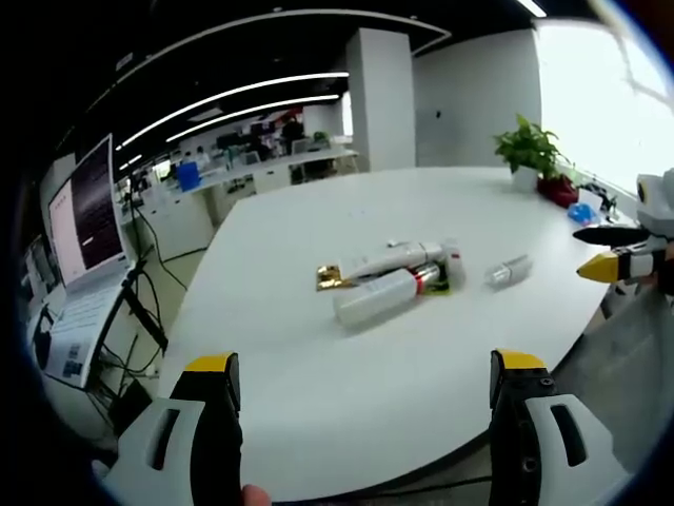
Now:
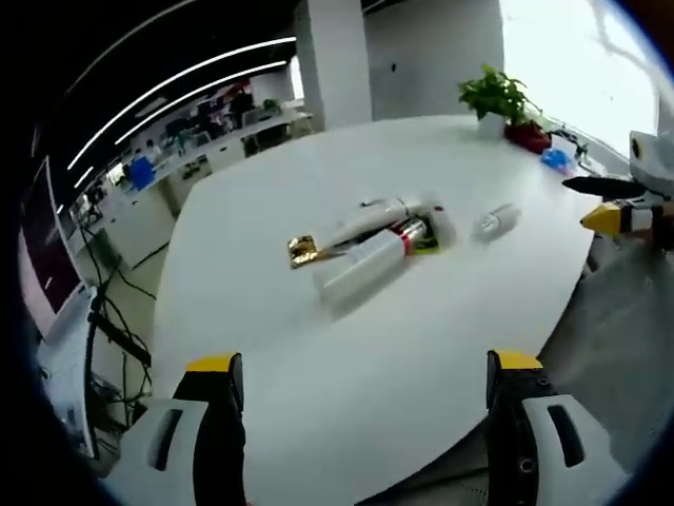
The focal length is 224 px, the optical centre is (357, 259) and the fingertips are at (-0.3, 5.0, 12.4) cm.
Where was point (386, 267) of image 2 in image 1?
[398, 301]
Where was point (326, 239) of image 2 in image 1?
[351, 271]
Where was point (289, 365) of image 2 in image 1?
[295, 369]
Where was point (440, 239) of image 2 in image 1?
[452, 284]
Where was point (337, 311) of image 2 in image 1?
[350, 332]
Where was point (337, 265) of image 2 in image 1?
[354, 293]
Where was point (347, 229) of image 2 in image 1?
[370, 264]
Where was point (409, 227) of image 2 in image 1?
[424, 269]
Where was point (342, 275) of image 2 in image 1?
[358, 302]
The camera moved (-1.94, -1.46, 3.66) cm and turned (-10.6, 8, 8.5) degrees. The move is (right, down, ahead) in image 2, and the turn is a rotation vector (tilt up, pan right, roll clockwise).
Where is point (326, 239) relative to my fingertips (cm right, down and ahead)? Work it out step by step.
In image 1: (351, 271)
Lens distortion: small
Without the rotation = (351, 271) rotated by (10.6, -8, -8.5) degrees = (318, 232)
Shift in x = 318 - 326 = -8 px, too small to triangulate
Depth by eye ≈ 33.2 cm
Right of the camera = (x - centre x) · depth / focal length = (326 - 357) · 33.2 / 224 = -4.6 cm
Down from the camera = (y - centre y) · depth / focal length = (239 - 259) · 33.2 / 224 = -3.0 cm
Offset = (right, down, depth) - fingertips = (-4.6, -3.0, 33.2) - (-0.3, 5.0, 12.4) = (-4.3, -8.0, 20.8) cm
If I closed now, would that point be between the fingertips? no
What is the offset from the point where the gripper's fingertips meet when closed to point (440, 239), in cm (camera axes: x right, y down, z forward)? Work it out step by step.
In image 1: (452, 284)
Lens distortion: too large to triangulate
Depth by eye ≈ 32.8 cm
Right of the camera ≈ 12.9 cm
Down from the camera ≈ -3.0 cm
Offset = (right, down, depth) - fingertips = (12.9, -3.0, 32.8) - (-0.3, 5.0, 12.4) = (13.2, -8.0, 20.4) cm
If I closed now, would that point be between the fingertips? no
